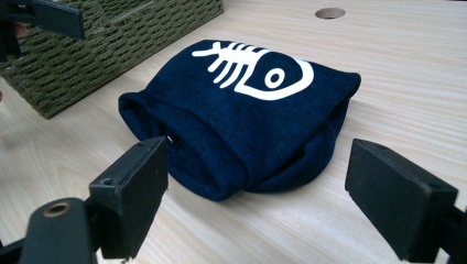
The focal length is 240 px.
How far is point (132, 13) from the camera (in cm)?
36.5
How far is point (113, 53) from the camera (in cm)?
36.5
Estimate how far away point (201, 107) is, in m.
0.229
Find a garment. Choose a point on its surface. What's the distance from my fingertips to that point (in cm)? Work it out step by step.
Where the fingertips would meet: at (252, 145), depth: about 11.2 cm
Garment: at (248, 110), depth: about 21.0 cm
Ahead = object depth - fingertip depth = 21.0 - 11.2 = 9.8 cm
Right of the fingertips: about 0.4 cm
Down from the fingertips: about -2.5 cm
Total distance = sqrt(ahead^2 + right^2 + down^2) = sqrt(9.8^2 + 0.4^2 + (-2.5)^2) = 10.1 cm
